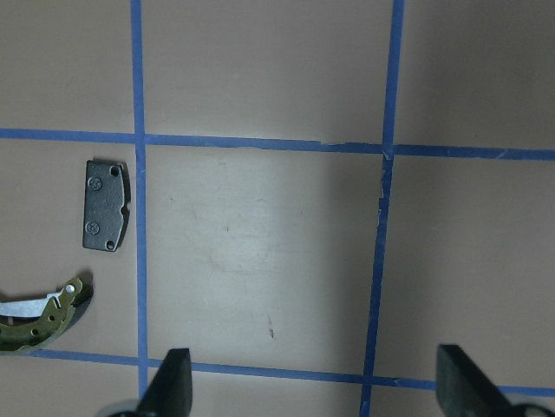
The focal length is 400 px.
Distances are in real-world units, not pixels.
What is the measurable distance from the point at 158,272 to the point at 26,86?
0.225 metres

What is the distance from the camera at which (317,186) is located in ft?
1.277

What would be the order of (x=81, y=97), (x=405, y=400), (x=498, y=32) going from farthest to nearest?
(x=405, y=400), (x=81, y=97), (x=498, y=32)

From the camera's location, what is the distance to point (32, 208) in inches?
16.39

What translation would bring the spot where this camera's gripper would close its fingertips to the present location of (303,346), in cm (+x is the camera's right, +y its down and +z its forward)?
(1.3, 8.4, 25.9)

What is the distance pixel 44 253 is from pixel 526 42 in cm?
50.9

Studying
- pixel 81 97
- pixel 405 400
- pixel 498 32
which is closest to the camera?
pixel 498 32

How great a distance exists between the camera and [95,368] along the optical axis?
443 millimetres

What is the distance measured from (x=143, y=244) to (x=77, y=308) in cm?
9.2

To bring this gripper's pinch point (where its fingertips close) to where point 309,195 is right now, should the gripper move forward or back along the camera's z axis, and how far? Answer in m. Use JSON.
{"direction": "forward", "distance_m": 0.231}

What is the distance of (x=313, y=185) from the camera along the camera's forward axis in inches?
15.33

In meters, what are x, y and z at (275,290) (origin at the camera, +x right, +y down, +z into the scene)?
(-0.005, 0.082, 0.411)

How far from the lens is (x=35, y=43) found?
38.7 cm

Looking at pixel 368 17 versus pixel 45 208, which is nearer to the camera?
pixel 368 17

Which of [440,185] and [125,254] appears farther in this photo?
[125,254]

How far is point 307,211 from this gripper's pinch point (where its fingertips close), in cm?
24.1

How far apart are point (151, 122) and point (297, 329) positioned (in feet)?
0.833

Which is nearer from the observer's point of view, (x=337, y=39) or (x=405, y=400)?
(x=337, y=39)

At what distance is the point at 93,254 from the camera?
42.0 cm

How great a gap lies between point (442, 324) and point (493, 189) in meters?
0.141

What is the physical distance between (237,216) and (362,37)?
8.00 inches

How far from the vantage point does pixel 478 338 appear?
404 millimetres

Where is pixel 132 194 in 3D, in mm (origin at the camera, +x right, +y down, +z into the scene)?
(-148, -16, 404)

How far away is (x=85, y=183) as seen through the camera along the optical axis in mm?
407

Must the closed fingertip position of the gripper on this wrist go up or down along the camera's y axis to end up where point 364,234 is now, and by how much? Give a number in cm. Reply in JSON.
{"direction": "up", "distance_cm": 3.4}

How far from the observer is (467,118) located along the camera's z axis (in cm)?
36.8

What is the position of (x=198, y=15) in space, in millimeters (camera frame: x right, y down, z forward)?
(-75, -180, 371)
